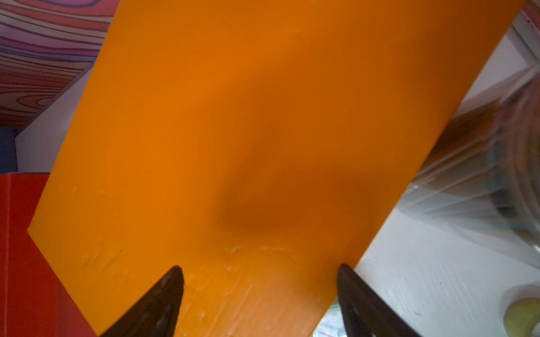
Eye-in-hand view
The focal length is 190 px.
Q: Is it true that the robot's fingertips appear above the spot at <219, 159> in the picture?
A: No
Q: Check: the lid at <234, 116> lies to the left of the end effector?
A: Yes
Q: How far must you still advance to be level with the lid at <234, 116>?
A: 0.066 m
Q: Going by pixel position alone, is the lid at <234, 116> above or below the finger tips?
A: Above
